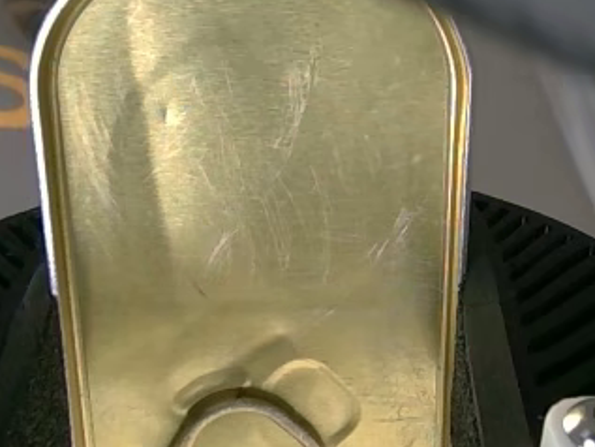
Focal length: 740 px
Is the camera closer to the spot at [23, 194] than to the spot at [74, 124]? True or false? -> false
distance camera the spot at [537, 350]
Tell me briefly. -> Roughly 8.3 cm.
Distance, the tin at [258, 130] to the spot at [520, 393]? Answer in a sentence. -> I'd say 4.5 cm.
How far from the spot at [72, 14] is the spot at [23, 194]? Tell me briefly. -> Around 19.2 cm, point to point.
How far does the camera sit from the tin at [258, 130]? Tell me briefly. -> 9.6 cm.
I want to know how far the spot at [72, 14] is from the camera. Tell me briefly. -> Close to 9.1 cm.
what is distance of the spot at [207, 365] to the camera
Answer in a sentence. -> The camera is 10.2 cm from the spot at [207, 365].
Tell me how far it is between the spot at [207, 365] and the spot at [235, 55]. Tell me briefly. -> approx 4.2 cm
